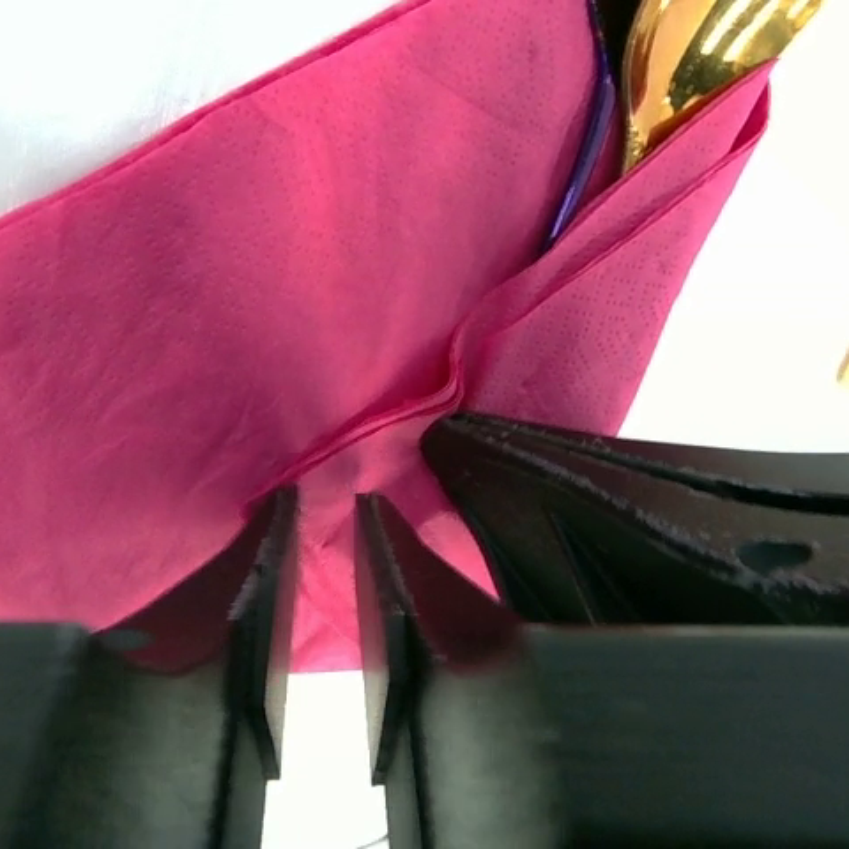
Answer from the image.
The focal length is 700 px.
**Question:** If I flick the napkin located at (239, 313) sideways toward whichever left-or-right border of the image is farthest, does it go left or right? Answer in JSON.
**Answer:** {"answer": "right"}

**Question:** To blur out the part of the napkin located at (239, 313) for privacy, which half of the image should I blur, left or right? Answer in JSON.
**Answer:** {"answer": "left"}

